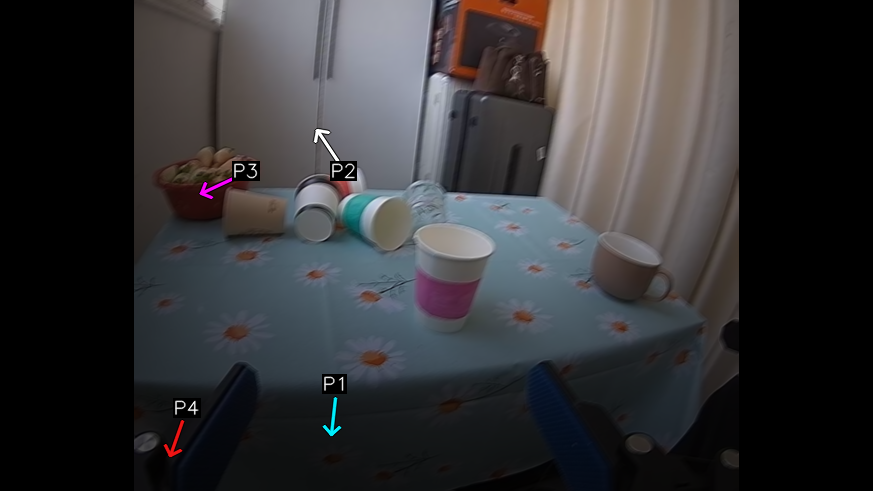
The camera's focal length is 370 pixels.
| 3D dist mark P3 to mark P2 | 1.31 m. |
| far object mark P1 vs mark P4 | Mark P1. |
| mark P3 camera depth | 0.46 m. |
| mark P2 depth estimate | 1.65 m. |
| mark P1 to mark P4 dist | 0.27 m. |
